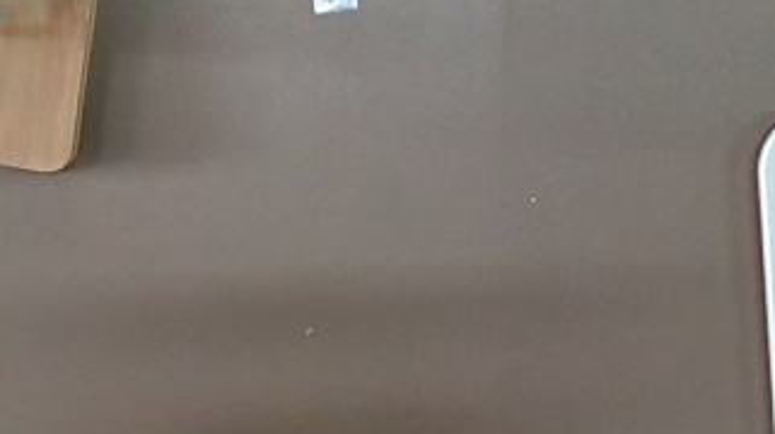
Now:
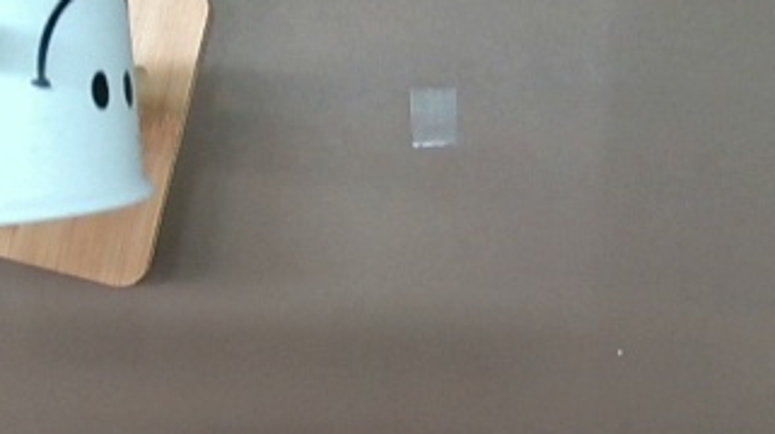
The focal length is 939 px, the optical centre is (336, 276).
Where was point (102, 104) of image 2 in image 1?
out of view
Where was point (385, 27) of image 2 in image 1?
out of view
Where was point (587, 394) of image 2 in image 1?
[505, 242]
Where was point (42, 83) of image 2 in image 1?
out of view
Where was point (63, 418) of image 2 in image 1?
[11, 303]
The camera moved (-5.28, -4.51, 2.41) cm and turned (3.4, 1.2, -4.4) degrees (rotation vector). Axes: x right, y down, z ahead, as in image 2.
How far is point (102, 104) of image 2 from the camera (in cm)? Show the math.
In image 1: out of view, so can't triangulate
Depth by eye ~ 22.9 cm
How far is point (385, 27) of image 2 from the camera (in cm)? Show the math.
In image 1: out of view, so can't triangulate
Depth by eye ~ 48.8 cm
